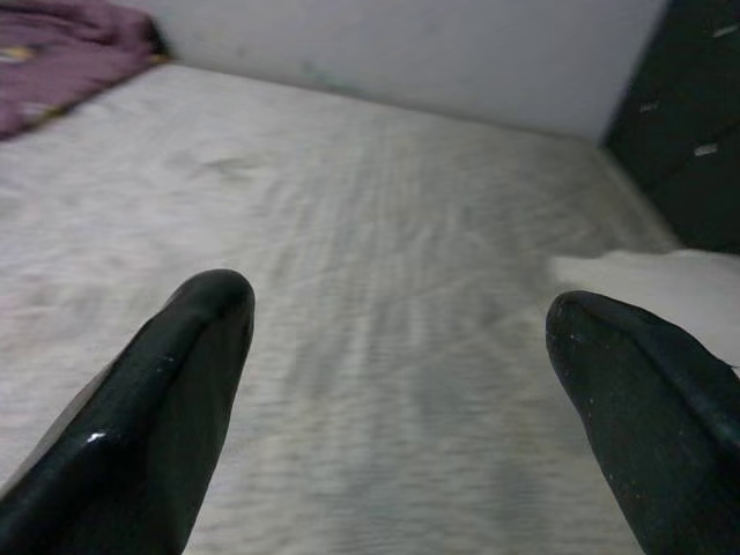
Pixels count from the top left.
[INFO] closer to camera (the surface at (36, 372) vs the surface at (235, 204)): The surface at (36, 372)
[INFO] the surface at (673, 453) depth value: 64 mm
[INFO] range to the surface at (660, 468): 67 mm
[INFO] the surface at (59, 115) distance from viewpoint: 951 mm
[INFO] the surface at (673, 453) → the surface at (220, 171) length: 898 mm
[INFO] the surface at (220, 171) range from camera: 872 mm
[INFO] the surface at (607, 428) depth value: 80 mm
